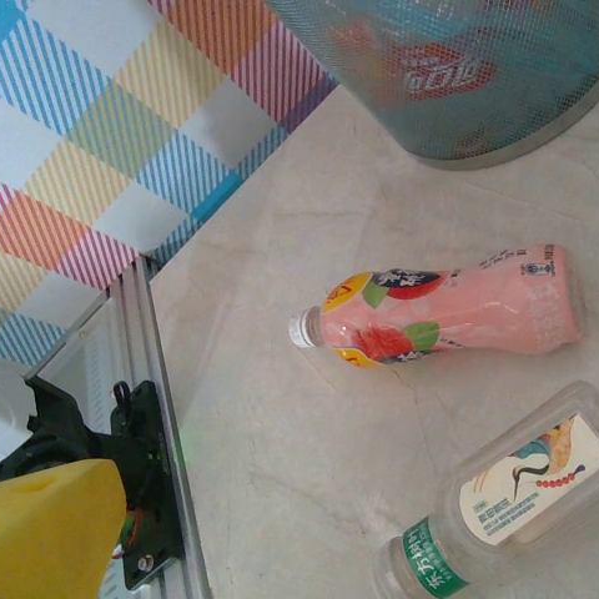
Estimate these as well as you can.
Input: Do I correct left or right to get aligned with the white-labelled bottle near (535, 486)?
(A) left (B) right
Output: (B) right
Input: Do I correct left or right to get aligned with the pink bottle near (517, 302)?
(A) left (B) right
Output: (B) right
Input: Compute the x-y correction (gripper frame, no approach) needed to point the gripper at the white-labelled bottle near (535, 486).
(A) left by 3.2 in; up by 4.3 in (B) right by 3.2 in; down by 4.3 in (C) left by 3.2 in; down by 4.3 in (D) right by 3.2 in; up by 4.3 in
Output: (B) right by 3.2 in; down by 4.3 in
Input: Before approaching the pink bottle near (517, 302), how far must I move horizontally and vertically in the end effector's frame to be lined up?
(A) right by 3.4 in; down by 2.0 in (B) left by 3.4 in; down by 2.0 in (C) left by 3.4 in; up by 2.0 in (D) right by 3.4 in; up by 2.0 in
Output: (A) right by 3.4 in; down by 2.0 in
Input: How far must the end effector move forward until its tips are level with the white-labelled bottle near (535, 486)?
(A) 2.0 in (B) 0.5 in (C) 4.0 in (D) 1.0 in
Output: (C) 4.0 in
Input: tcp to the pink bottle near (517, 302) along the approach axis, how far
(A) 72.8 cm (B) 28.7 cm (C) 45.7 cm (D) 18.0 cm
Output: (D) 18.0 cm
